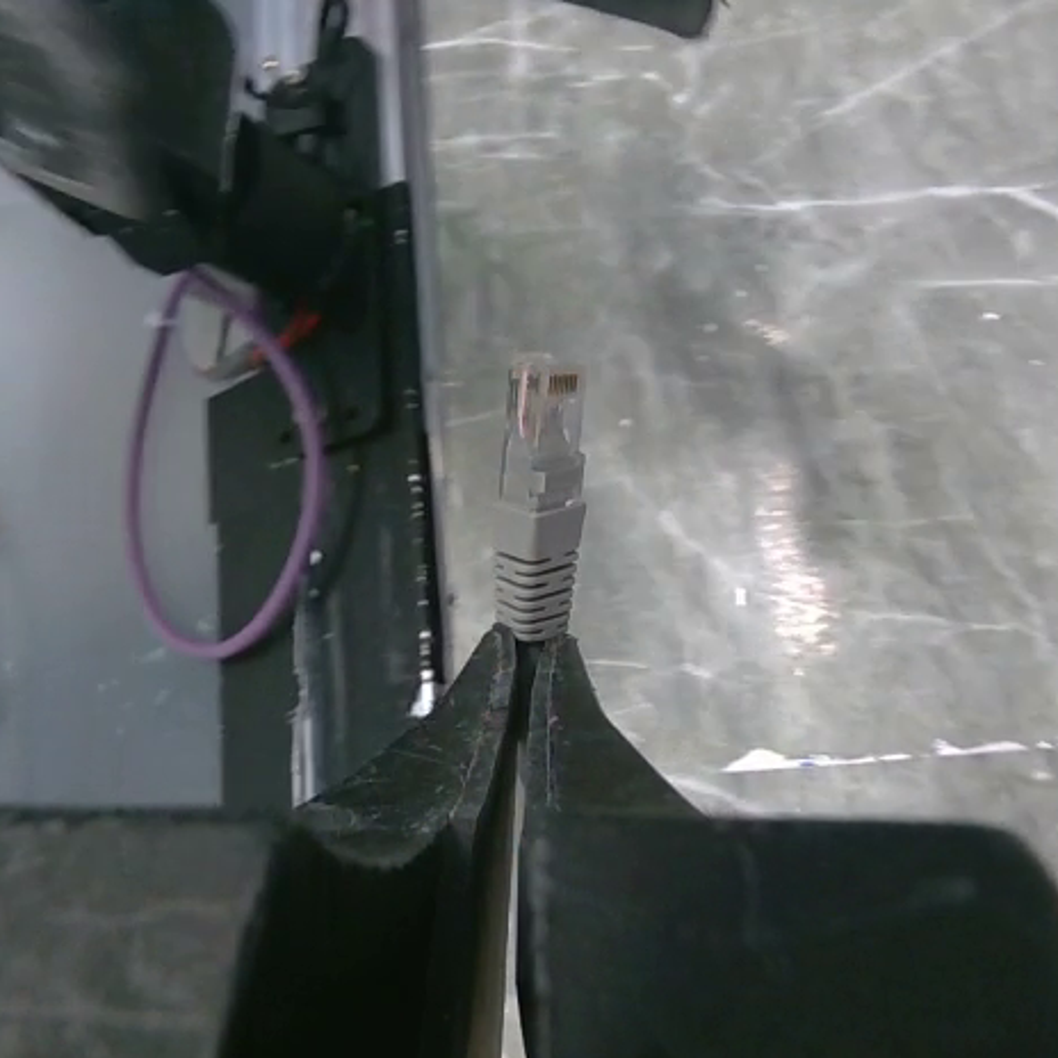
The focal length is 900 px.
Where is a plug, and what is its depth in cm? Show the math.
Position in the image: (541, 484)
Edge pixels: (500, 496), (582, 503)
Apparent size = √((582 − 500)² + (503 − 496)²) = 82 px
True size ≈ 1.3 cm
Depth = focal length × true size / apparent size = 900 × 1.3 / 82 = 14.3 cm
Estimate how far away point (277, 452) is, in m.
0.409
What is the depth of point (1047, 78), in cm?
26.8
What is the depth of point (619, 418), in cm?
32.7
